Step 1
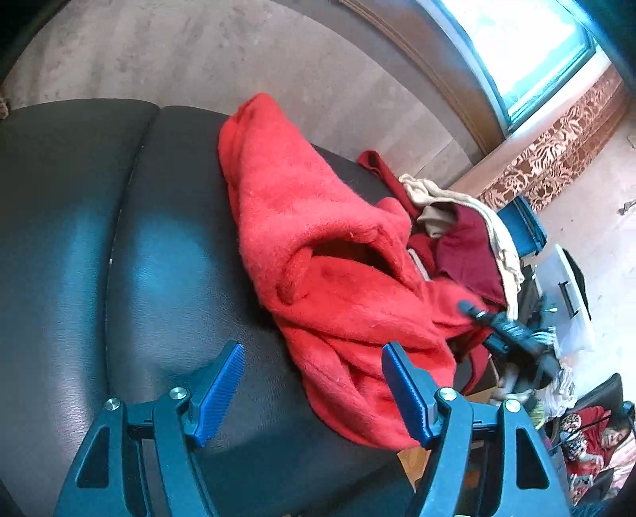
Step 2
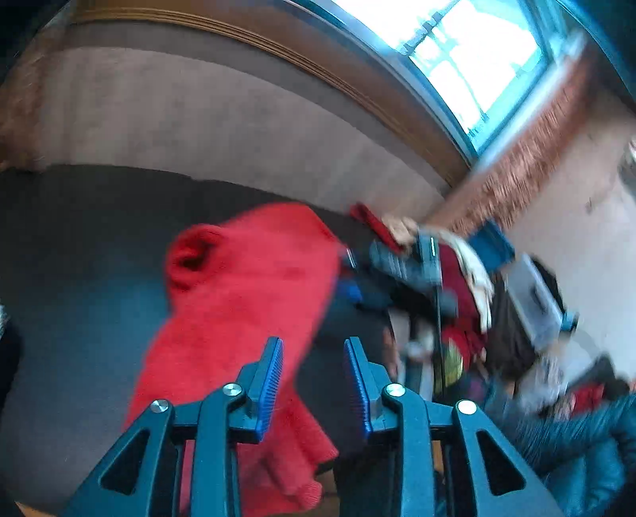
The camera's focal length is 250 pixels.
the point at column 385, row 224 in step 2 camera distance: 81.2 cm.
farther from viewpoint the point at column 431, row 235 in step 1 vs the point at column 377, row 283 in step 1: The point at column 431, row 235 in step 1.
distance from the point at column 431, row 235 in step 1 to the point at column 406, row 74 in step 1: 38.6 cm.
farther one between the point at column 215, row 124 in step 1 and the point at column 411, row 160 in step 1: The point at column 411, row 160 in step 1.
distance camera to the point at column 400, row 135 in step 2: 58.2 cm.
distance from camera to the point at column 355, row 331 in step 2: 37.8 cm.
